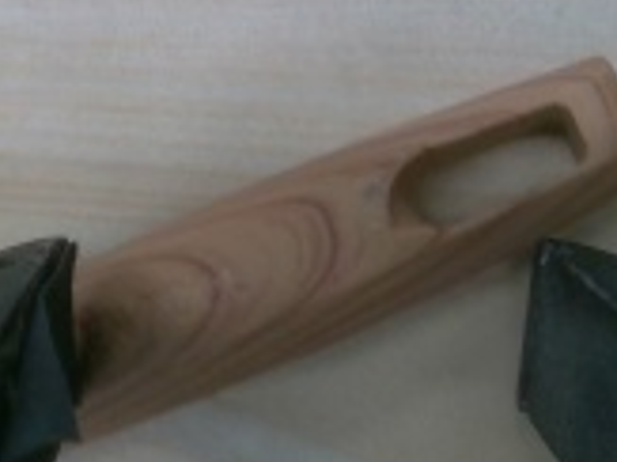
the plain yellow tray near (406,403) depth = No plain yellow tray in this image.
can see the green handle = NO.
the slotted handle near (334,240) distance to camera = 11.7 centimeters.
